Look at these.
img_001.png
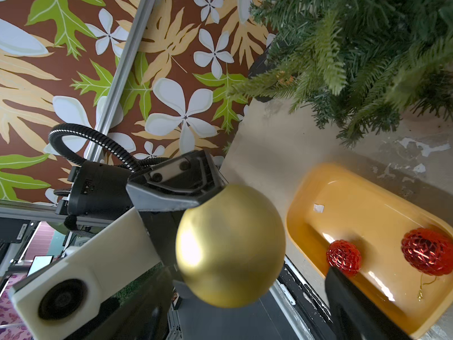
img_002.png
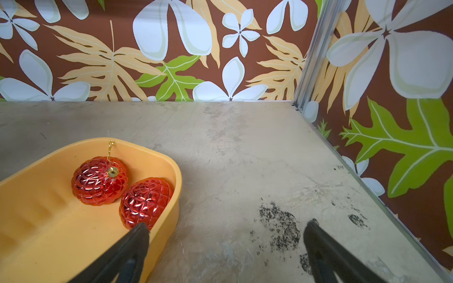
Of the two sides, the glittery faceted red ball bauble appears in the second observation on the left.
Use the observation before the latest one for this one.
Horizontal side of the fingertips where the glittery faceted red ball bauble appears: right
